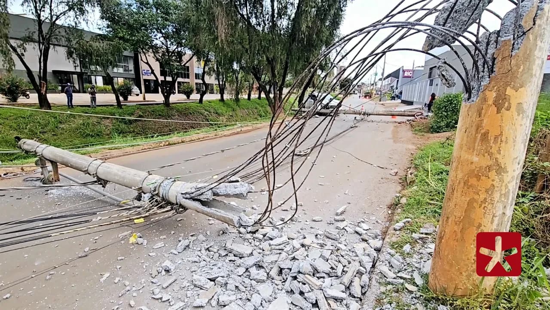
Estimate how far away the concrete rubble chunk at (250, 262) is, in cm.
278.3
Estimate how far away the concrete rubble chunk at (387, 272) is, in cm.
243.6
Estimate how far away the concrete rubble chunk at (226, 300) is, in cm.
233.0
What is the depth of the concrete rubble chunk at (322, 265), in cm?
260.0
